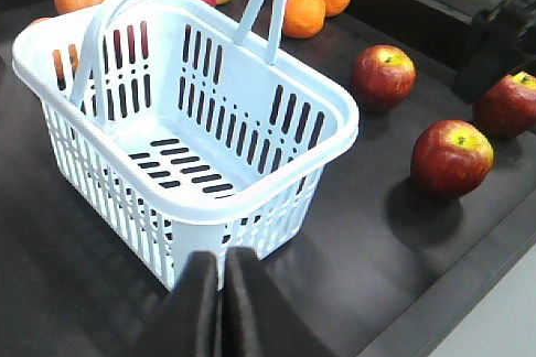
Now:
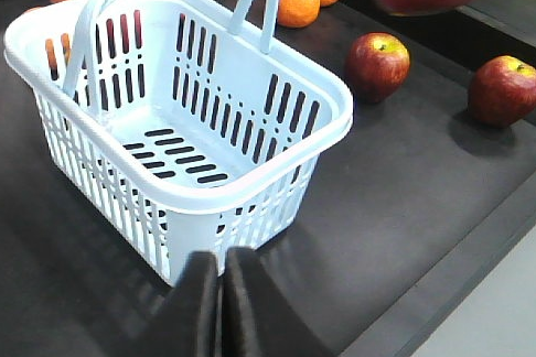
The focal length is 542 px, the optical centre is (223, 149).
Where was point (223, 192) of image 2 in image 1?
[228, 202]
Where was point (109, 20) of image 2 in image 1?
[116, 31]
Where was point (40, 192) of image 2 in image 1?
[46, 201]
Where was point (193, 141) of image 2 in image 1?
[199, 151]
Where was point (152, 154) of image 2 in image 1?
[158, 164]
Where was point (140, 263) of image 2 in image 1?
[145, 273]
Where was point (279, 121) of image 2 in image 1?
[284, 132]
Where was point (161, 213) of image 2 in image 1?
[166, 223]
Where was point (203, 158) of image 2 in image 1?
[208, 168]
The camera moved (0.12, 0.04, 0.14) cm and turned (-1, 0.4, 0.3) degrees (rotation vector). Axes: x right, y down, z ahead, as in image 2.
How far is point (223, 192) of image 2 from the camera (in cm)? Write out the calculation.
Match in image 1: (228, 202)
Lens distortion: small
Corrected for the turn = (228, 202) rotated by (1, -0.4, -0.3) degrees = (224, 192)
Parallax in x = 224 - 223 = 1 px, too small to triangulate
Depth ~ 35.2 cm
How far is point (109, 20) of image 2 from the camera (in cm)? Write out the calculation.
Match in image 1: (116, 31)
Lens distortion: small
Corrected for the turn = (116, 31) rotated by (1, -0.4, -0.3) degrees = (111, 21)
Parallax in x = 111 - 109 = 2 px, too small to triangulate
Depth ~ 55.2 cm
